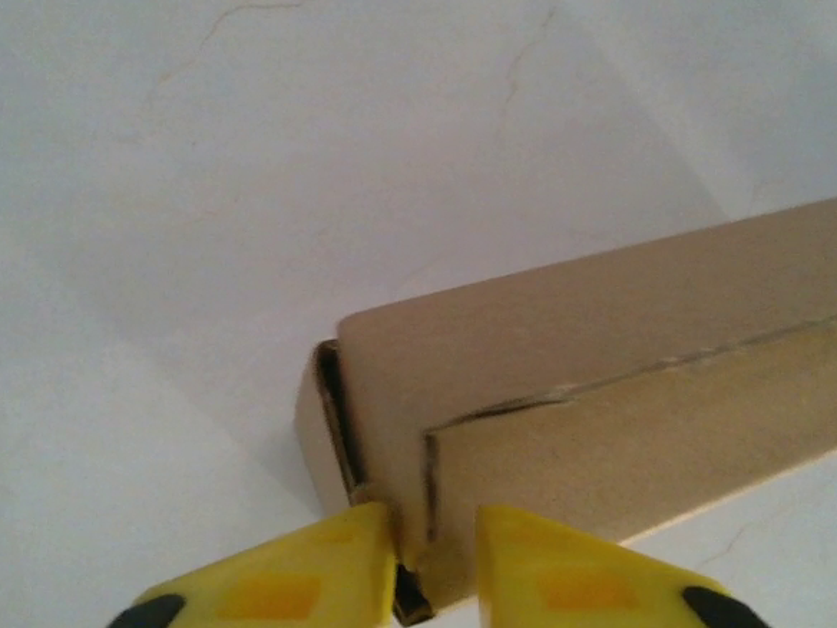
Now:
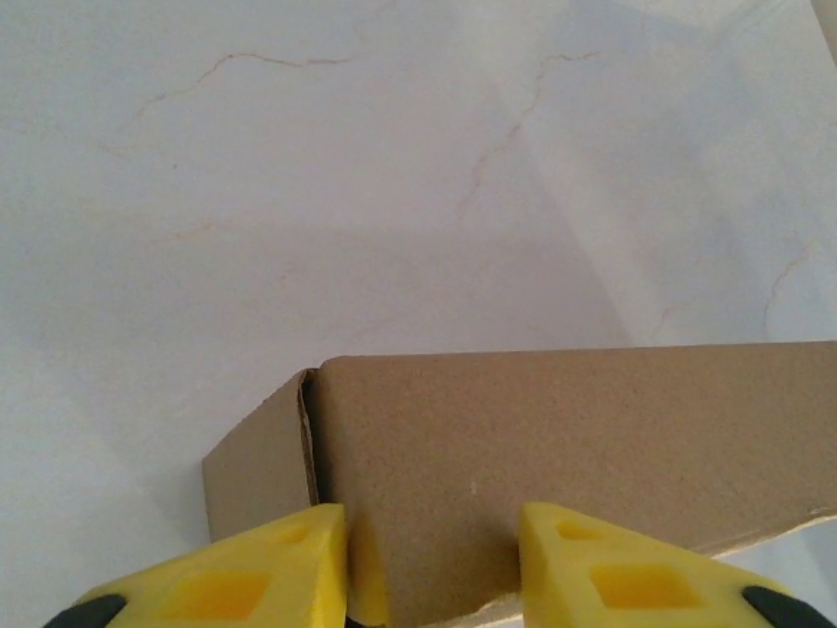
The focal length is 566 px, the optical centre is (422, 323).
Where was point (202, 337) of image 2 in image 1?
[252, 309]
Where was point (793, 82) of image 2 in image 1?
out of view
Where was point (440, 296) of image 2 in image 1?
[489, 220]
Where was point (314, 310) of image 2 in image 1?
[358, 261]
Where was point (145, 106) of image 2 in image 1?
[154, 89]
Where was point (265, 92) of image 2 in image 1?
[269, 43]
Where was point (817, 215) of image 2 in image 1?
out of view
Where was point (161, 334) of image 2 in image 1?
[213, 314]
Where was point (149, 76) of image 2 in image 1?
[152, 56]
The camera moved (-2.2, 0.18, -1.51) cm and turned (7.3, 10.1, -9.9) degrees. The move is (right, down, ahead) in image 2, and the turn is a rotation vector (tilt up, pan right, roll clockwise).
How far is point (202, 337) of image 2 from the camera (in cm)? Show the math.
Match in image 1: (252, 309)
Lens distortion: small
Corrected for the turn = (252, 309) rotated by (-7.3, -10.1, 9.9) degrees = (135, 342)
Shift in x = 135 - 202 = -67 px
Pixels from centre = 135 - 422 = -287 px
Depth = (focal length × move right - pixels from centre × move ahead) / shift = (566 × (-2.2) - (-287) × (-1.51)) / (-67) = (-1245.2 - 433.37) / (-67) = -1678.57 / (-67) = 25.1 cm
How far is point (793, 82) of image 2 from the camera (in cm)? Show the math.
Match in image 1: out of view, so can't triangulate
Depth ≈ 60.1 cm
